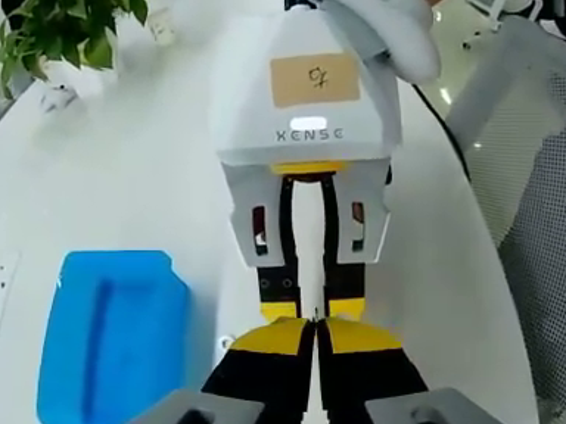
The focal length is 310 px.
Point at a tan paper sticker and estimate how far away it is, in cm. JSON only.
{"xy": [314, 77], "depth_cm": 8.6}
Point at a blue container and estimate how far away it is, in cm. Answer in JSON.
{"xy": [115, 339], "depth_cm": 20.9}
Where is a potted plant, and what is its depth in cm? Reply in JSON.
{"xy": [75, 3], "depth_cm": 32.8}
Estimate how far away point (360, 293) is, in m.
0.163
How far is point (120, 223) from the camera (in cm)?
30.1
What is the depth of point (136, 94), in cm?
49.5
